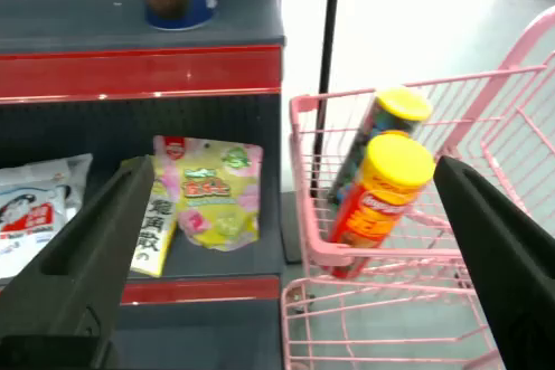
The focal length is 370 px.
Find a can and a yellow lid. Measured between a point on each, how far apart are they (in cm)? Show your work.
Can: at (395, 173), depth ~ 36.2 cm
Yellow lid: at (401, 98), depth ~ 45.5 cm
Offset across the image ~ 10.3 cm
Depth offset = 45.5 - 36.2 = 9.3 cm
Straight-line distance = sqrt(offset across the image**2 + depth offset**2) = sqrt(10.3**2 + 9.3**2) = 13.9 cm
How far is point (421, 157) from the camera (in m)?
0.377
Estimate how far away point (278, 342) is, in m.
0.941
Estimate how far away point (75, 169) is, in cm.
76.1
